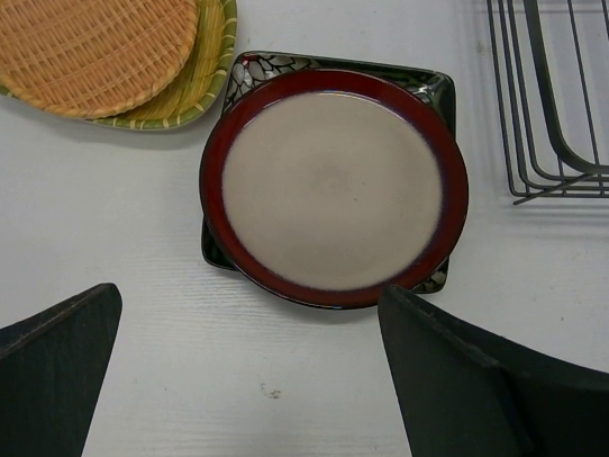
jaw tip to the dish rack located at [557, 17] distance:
434mm
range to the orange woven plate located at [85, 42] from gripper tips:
331mm
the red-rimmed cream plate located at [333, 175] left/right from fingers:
right by 58mm
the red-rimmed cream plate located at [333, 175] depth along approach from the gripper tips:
182mm
